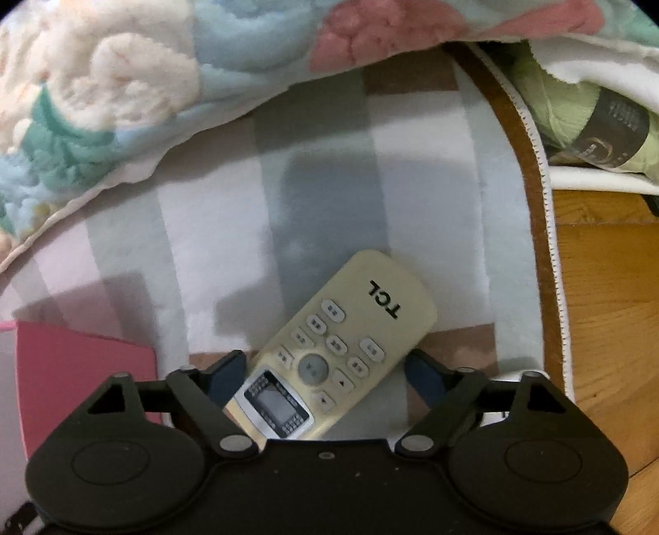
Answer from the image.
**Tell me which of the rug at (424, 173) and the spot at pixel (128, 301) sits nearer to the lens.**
The rug at (424, 173)

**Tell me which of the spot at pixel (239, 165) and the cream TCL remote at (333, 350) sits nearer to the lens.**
The cream TCL remote at (333, 350)

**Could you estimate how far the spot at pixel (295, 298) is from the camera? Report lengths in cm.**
17.0 centimeters

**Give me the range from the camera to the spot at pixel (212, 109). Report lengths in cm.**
7.6 centimeters

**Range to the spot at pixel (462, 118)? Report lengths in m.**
0.141 meters

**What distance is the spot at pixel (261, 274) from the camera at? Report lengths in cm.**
17.1 centimeters

